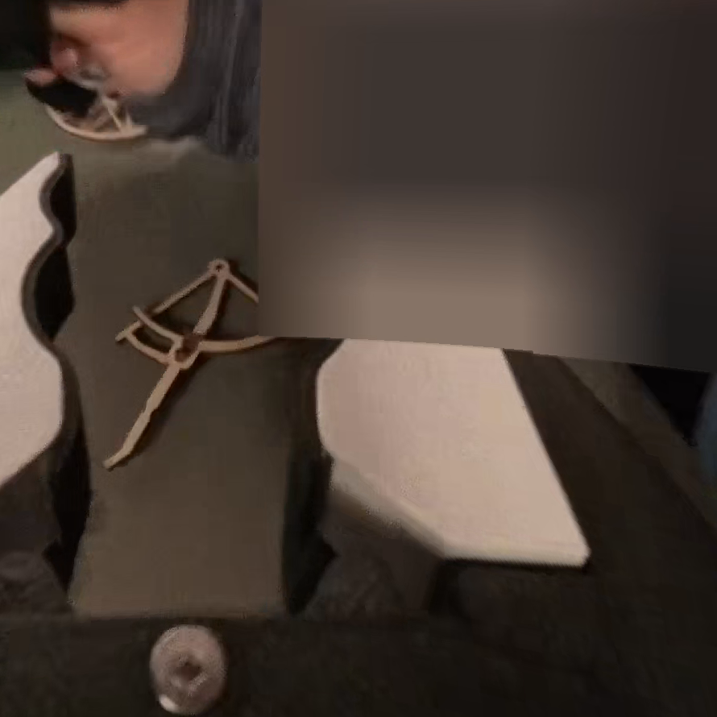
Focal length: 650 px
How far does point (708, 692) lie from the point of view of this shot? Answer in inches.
2.7
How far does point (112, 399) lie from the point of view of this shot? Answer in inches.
7.7
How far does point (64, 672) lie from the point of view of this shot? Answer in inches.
2.0
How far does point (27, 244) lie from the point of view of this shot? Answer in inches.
3.6
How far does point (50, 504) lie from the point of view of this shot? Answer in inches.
2.7
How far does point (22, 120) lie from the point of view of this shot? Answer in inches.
10.3
